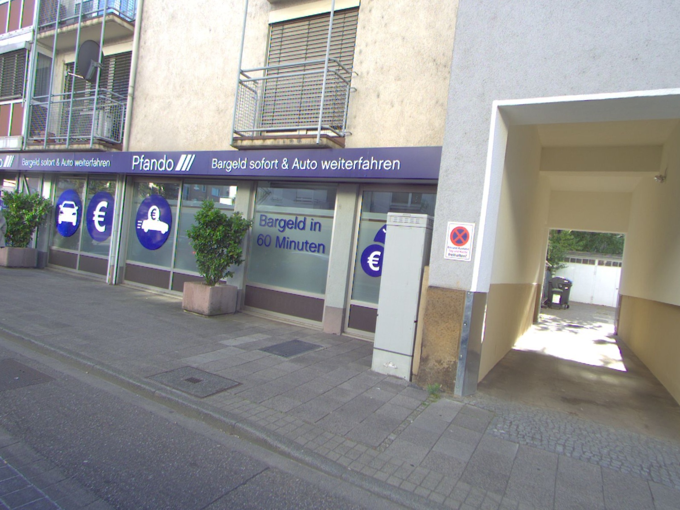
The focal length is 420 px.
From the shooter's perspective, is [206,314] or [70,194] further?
[70,194]

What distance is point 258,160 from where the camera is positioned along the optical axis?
7.29 meters

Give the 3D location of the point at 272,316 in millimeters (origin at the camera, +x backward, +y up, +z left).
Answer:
(-7603, -1073, 1223)

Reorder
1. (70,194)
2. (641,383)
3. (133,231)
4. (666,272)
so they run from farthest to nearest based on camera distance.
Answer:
(70,194) → (133,231) → (666,272) → (641,383)

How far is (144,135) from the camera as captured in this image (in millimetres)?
9554

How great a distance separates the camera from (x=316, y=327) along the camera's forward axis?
7192 mm

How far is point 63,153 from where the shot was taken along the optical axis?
10259mm

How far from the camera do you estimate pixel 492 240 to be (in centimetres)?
465

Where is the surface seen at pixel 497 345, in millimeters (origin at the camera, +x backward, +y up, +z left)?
(-6104, -1281, -2314)

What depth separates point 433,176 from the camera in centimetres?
575

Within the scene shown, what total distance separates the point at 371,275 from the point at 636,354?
6.59 meters

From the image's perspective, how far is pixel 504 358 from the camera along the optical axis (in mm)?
6958

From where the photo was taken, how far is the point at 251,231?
313 inches

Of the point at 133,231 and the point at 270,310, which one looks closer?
the point at 270,310

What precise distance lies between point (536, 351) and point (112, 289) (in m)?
8.91

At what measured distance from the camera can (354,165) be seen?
6.36m

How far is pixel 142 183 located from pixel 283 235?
3980 millimetres

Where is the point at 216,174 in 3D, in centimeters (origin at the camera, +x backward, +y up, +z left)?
(-776, 142, 225)

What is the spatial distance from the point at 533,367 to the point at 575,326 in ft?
28.5

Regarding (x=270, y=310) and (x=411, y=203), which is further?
(x=411, y=203)

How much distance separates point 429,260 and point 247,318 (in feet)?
12.5

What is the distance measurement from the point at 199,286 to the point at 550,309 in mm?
17318

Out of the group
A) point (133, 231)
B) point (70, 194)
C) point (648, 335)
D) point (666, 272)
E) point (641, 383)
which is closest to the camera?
point (641, 383)
